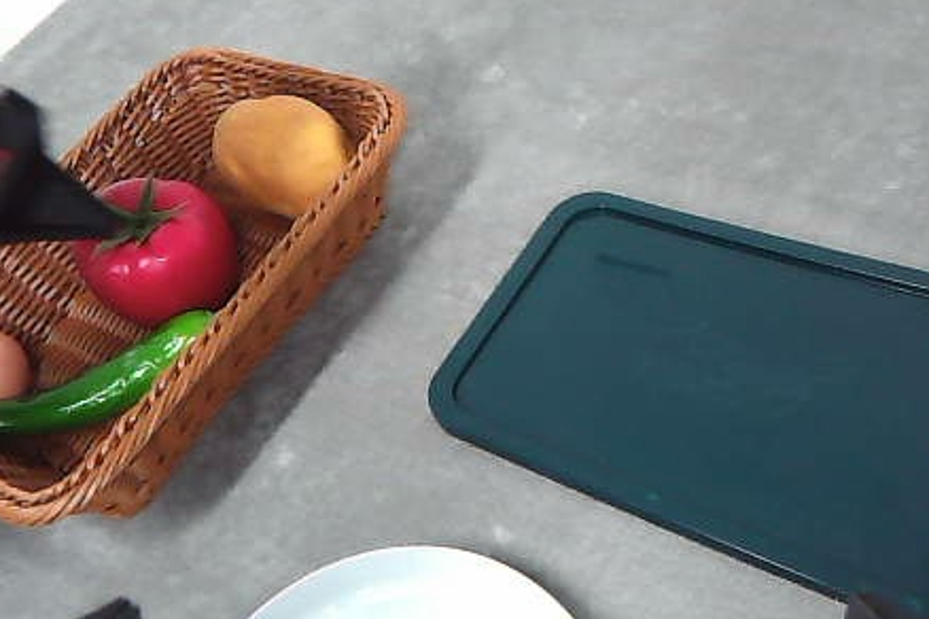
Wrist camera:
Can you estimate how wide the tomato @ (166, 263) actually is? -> Approximately 7.8 cm.
